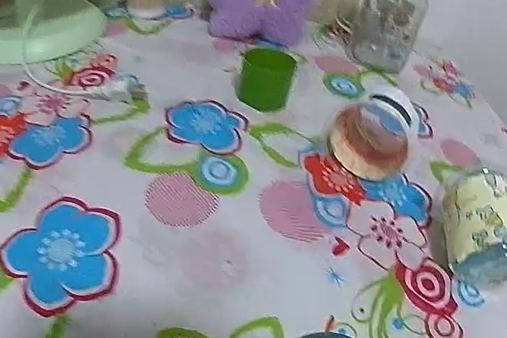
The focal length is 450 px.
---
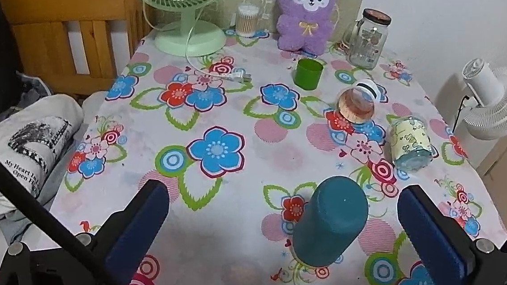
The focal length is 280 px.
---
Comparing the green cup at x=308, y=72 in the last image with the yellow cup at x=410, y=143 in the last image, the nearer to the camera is the yellow cup.
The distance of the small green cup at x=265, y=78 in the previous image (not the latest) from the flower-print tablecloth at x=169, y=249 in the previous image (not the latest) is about one hundred ninety-six millimetres.
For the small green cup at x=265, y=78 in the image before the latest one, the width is fifty-one millimetres.
